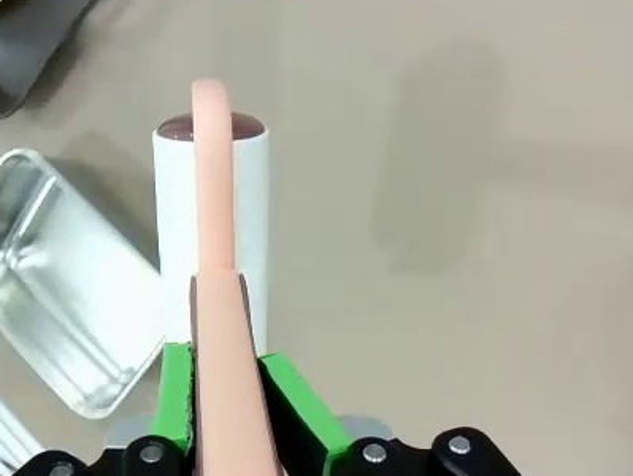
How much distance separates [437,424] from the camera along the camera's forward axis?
375 millimetres

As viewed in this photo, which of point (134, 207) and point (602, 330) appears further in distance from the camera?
point (134, 207)

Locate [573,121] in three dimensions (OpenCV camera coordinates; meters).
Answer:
(0.165, -0.073, 0.338)

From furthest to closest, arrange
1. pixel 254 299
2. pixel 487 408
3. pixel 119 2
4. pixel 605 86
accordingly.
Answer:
pixel 119 2
pixel 487 408
pixel 605 86
pixel 254 299

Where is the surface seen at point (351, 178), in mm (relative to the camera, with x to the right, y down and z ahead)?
(23, -39, 374)

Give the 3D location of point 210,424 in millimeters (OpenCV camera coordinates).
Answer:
(-22, 40, 118)

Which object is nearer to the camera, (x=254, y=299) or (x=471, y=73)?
(x=254, y=299)

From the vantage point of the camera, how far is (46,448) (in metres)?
0.456

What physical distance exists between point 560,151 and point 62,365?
0.382 metres

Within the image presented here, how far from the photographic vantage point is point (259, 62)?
1.245 feet

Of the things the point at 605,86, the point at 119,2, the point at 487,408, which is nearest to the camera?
the point at 605,86

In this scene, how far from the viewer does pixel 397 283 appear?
14.68 inches

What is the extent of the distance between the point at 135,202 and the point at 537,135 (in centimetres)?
28.3

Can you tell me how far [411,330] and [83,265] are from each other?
0.253m

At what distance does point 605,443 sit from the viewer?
0.348m

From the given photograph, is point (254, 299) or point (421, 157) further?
point (421, 157)

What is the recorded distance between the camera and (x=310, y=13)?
369mm

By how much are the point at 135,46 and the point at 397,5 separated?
19.3 centimetres

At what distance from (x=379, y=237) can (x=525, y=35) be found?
0.163 metres

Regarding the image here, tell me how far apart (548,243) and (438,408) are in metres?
0.130

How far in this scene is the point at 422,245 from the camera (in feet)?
1.204

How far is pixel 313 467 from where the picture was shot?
0.117 meters

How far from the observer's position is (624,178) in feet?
1.095
